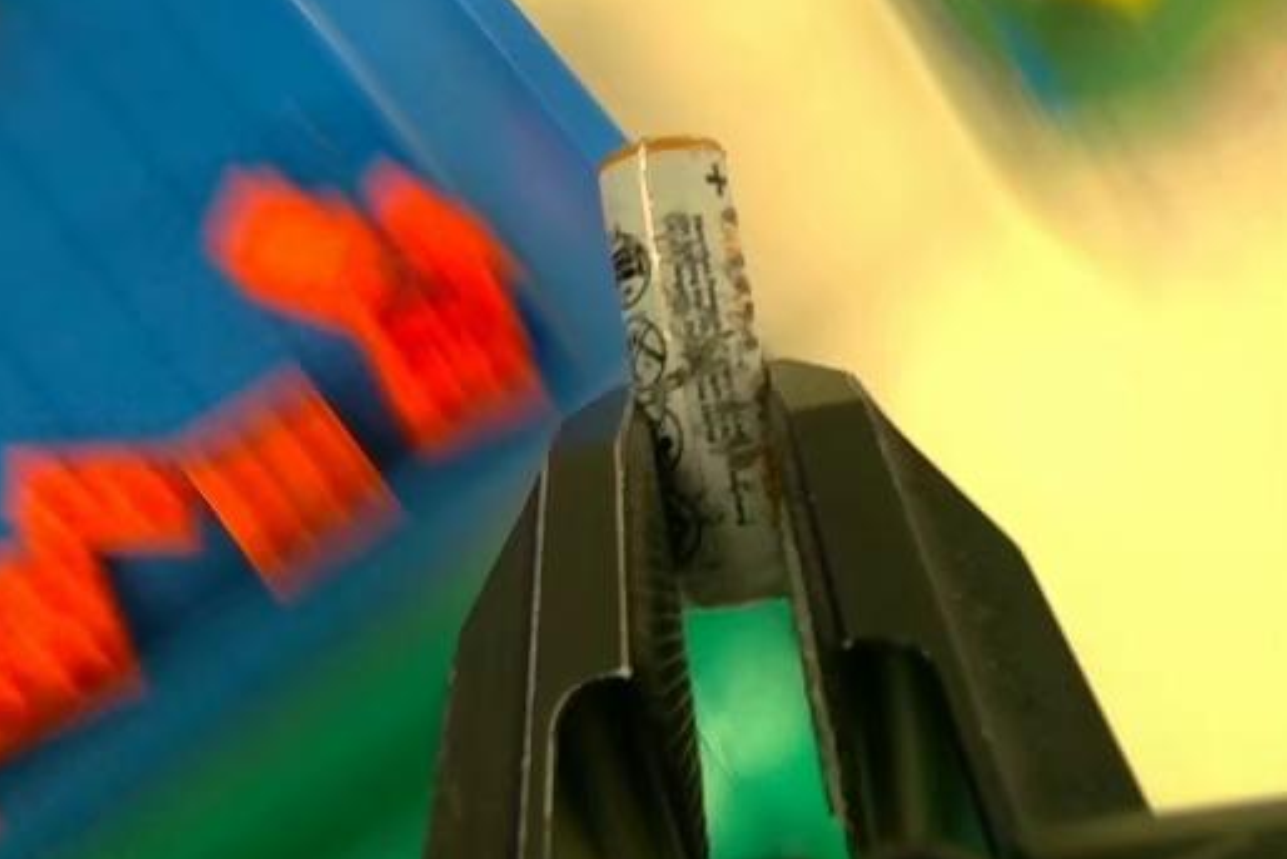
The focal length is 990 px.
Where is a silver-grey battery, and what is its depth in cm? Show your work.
Location: (702, 386)
Edges: (655, 141), (739, 602)
Apparent span = √((739 - 655)² + (602 - 141)²) = 469 px
Real span ≈ 4.5 cm
Distance from the camera = focal length · real span / apparent span = 990 · 4.5 / 469 = 9.5 cm
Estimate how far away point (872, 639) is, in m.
0.063
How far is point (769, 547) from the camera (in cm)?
9.0
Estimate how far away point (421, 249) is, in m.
0.222
